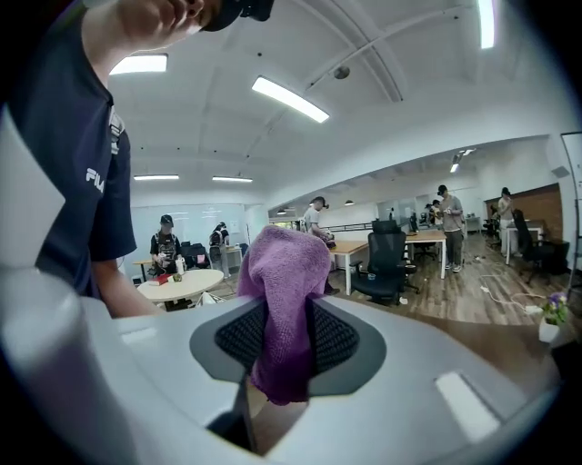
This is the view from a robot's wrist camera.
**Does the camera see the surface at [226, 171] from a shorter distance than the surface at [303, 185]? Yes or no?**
No

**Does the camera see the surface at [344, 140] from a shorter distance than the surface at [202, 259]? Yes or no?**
Yes

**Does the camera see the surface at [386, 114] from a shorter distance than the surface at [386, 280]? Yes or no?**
No

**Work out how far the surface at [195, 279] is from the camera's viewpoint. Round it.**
1.3m

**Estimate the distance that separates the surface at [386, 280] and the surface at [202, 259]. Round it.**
4.2m

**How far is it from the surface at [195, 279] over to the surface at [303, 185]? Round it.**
3.6m

